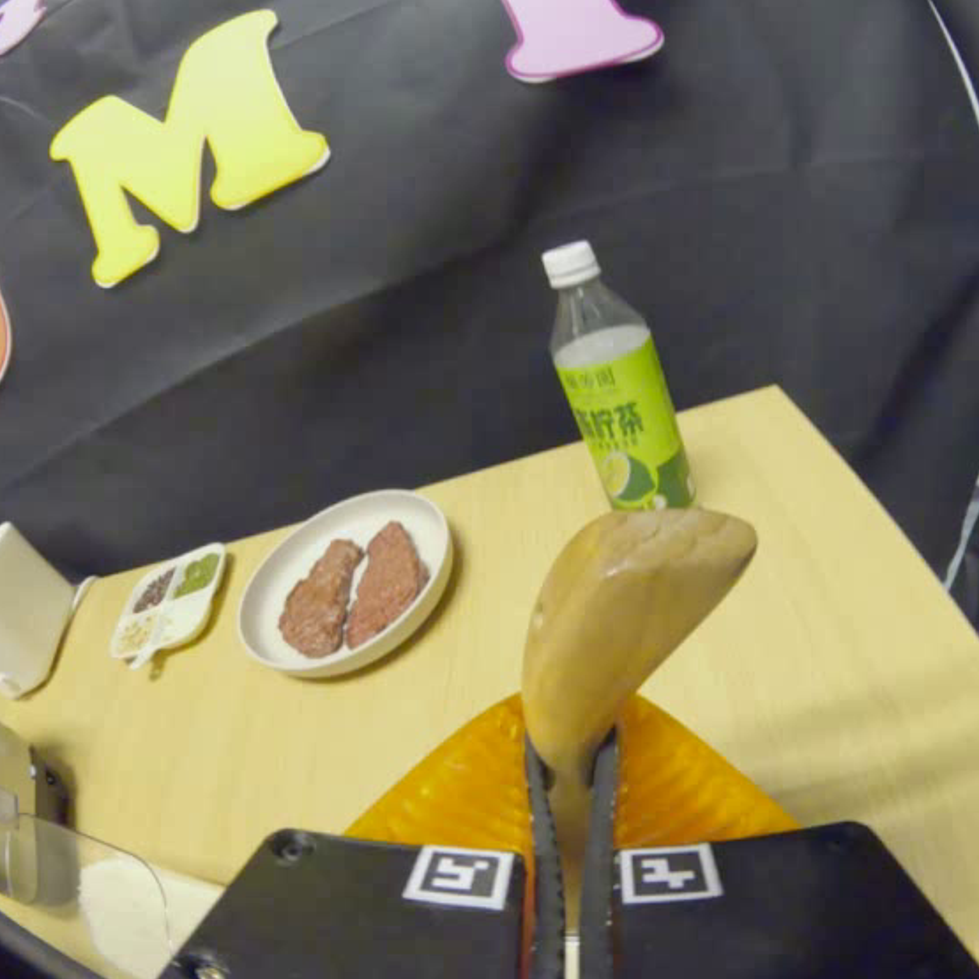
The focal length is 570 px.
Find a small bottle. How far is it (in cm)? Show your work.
Pixel: (599, 347)
Endpoints: (565, 394), (660, 365)
Size in pixels = √((660 - 565)² + (394 - 365)²) = 99 px
True size ≈ 5.9 cm
Distance = focal length · true size / size in pixels = 570 · 5.9 / 99 = 34.0 cm
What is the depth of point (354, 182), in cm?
49.9
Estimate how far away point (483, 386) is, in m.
0.634
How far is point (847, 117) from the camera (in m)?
0.448
